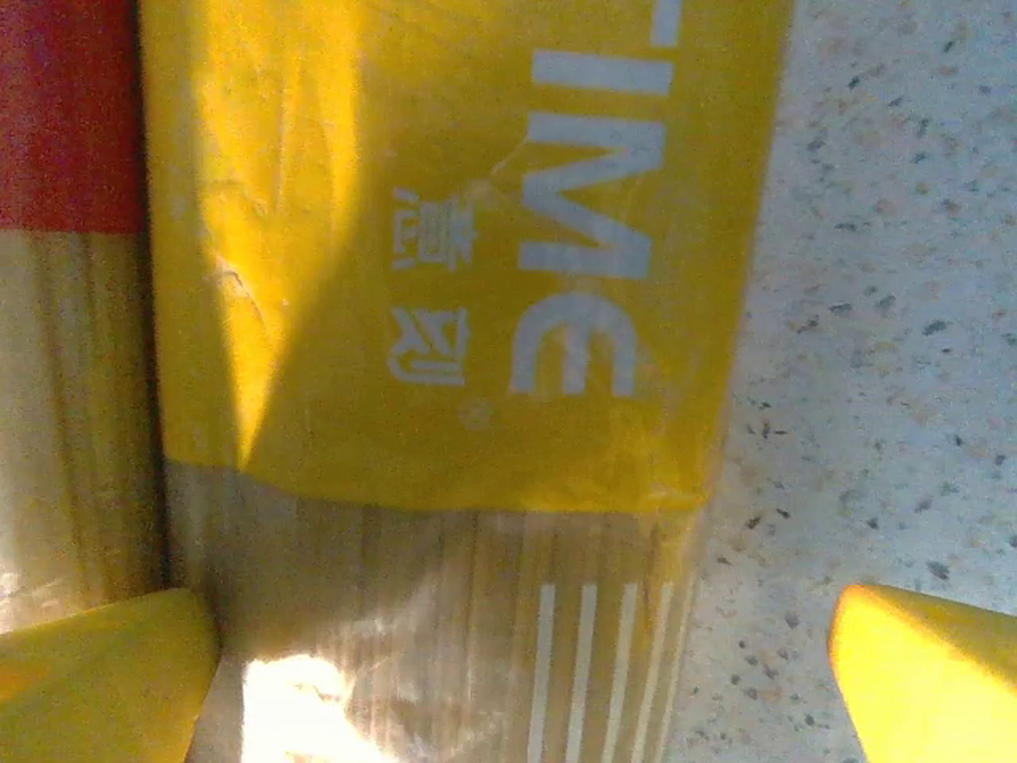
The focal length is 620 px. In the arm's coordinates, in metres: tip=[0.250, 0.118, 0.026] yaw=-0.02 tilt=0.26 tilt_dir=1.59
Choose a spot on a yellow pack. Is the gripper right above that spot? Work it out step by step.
Yellow pack: at (453, 223)
Spot straight below the gripper: (520, 619)
Gap right in the image ≈ -0.008 m
Gap up in the image ≈ 0.057 m
Image right, in the arm's axes = (cos(yaw), sin(yaw)) = (cos(-0.02), sin(-0.02)) = (1.000, -0.020)
Image up, in the arm's axes = (-sin(yaw), cos(yaw)) = (0.020, 1.000)
Move = gap right × image right + gap up × image up = -0.008 × (1.000, -0.020) + 0.057 × (0.020, 1.000) = (-0.007, 0.057) m
Target = tip + move = (0.250, 0.118) + (-0.007, 0.057) = (0.243, 0.175) m
Length of the move = √((-0.007)² + 0.057²) = 0.057 m
Lined up (within 0.02 m)? 0.057 ≥ 0.02, so no
